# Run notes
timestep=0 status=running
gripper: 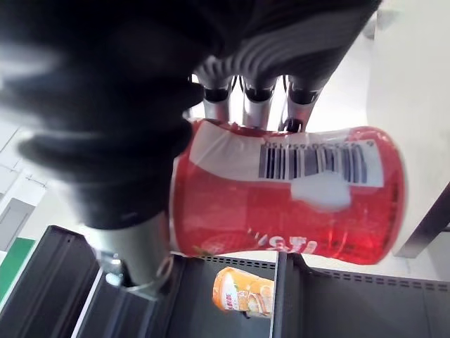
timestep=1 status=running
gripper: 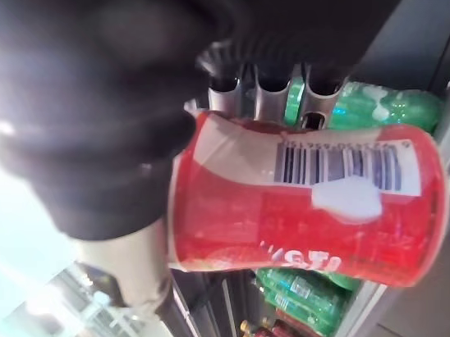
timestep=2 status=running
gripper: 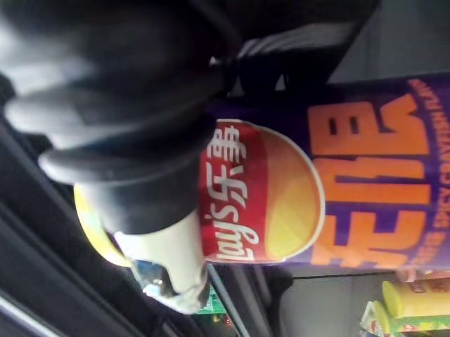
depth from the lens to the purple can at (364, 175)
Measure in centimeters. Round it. 7
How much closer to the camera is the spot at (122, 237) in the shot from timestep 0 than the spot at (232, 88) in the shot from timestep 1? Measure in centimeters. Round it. 6
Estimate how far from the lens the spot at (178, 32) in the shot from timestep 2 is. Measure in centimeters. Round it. 4
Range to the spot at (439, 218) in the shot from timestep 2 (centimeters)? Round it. 7
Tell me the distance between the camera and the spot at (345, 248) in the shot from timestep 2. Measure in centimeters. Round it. 8
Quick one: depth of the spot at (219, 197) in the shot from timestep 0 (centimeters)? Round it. 9
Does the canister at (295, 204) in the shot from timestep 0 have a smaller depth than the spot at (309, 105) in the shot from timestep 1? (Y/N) Y
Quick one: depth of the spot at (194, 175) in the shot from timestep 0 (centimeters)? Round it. 8
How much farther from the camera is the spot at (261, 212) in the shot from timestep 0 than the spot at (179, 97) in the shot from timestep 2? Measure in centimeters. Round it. 3
